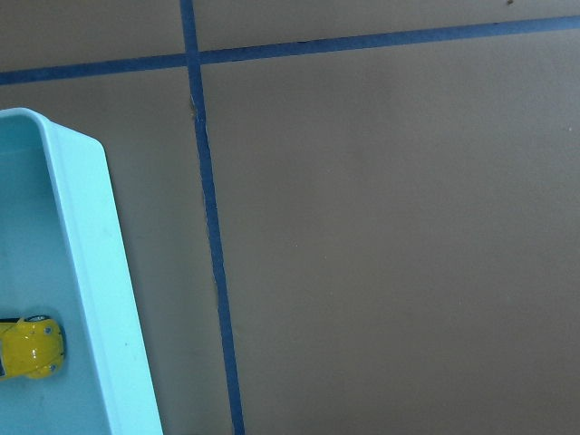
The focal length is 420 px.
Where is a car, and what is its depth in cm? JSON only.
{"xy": [31, 340], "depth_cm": 33.2}
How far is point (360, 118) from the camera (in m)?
0.348
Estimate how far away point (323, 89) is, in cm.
34.5
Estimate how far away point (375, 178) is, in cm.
35.4
